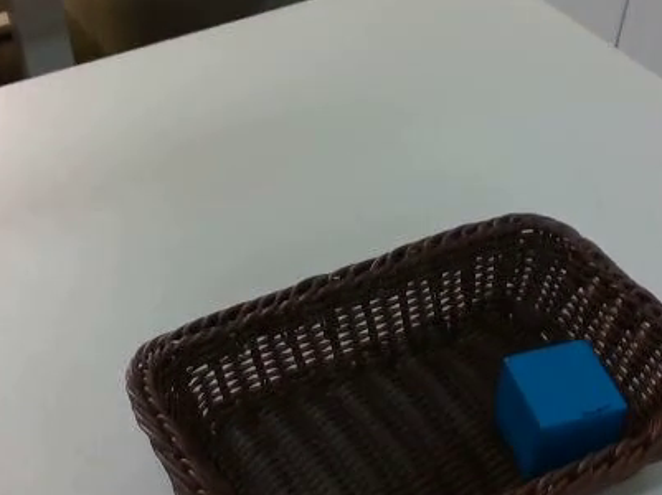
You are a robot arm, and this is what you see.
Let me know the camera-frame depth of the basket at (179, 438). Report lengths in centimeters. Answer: Approximately 49.9 centimeters.
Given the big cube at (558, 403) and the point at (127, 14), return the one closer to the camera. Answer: The big cube at (558, 403).
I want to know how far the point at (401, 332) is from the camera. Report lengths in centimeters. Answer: Approximately 62.8 centimeters.
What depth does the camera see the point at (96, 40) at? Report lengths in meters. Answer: Approximately 2.193 meters.
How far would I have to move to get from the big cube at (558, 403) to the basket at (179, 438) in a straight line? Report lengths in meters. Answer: Approximately 0.198 meters.
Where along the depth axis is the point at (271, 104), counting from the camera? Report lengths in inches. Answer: Approximately 33.6 inches.
